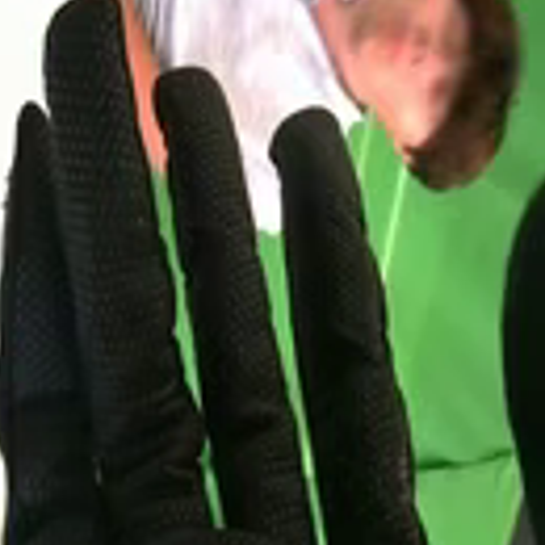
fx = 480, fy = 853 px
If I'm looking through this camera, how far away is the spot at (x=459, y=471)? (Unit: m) 1.67
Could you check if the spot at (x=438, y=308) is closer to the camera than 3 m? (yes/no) yes
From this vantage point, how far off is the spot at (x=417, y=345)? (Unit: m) 1.63
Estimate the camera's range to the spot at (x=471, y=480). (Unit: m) 1.66
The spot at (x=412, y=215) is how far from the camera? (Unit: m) 1.58
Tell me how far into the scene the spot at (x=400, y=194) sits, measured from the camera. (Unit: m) 1.59
